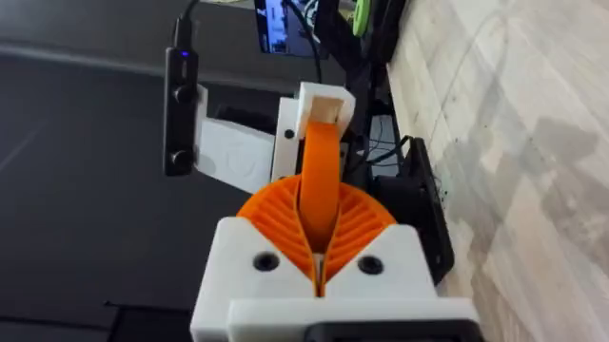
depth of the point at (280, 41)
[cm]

approximately 161.1 cm

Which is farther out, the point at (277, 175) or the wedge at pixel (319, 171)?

the point at (277, 175)

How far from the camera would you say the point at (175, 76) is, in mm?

approximately 328 mm

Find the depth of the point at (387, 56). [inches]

approximately 28.7 in

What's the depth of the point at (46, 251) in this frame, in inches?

approximately 84.9 in

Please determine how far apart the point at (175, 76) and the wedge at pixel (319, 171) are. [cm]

approximately 21.6 cm

